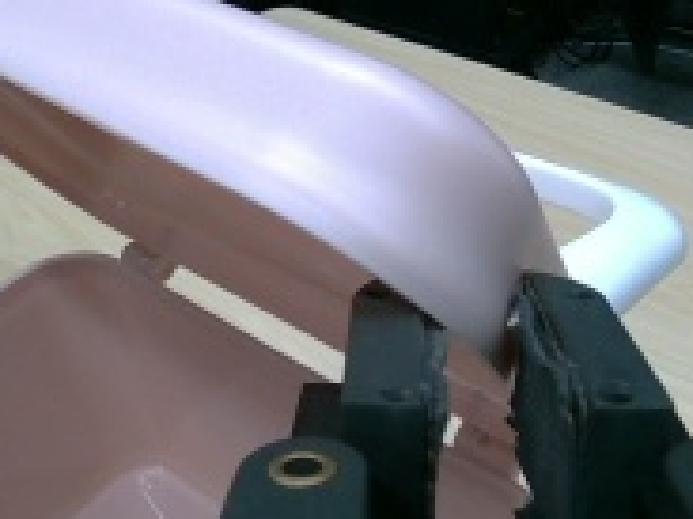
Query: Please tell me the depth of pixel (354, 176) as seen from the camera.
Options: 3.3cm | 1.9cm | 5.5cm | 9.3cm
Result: 9.3cm
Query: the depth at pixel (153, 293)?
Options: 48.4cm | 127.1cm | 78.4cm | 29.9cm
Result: 29.9cm
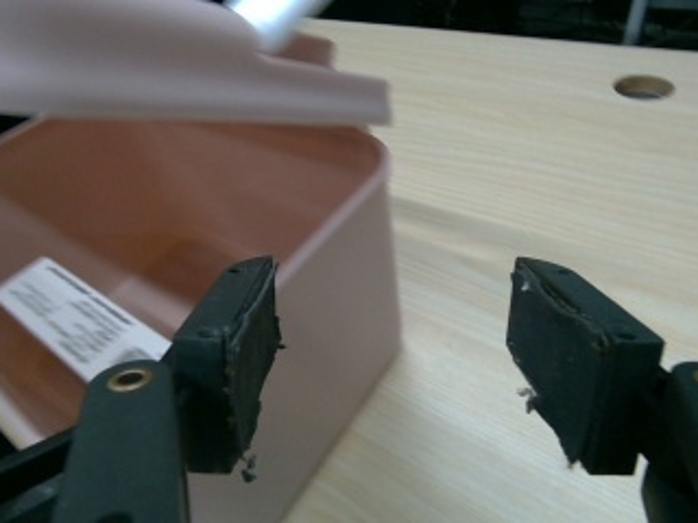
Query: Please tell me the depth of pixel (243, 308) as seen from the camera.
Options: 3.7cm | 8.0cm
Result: 8.0cm
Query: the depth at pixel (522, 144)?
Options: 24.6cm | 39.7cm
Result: 39.7cm
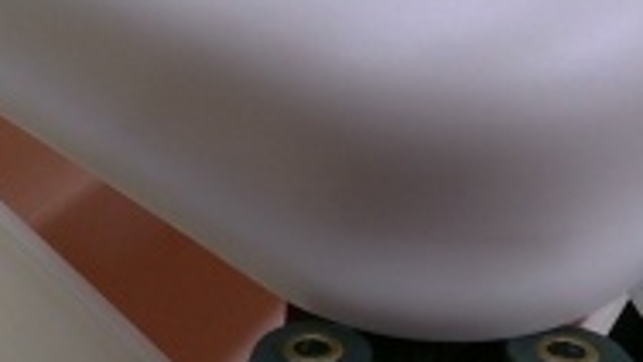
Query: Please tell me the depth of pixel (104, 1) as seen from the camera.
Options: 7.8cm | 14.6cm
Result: 7.8cm
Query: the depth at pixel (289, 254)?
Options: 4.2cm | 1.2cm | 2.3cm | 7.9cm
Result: 7.9cm
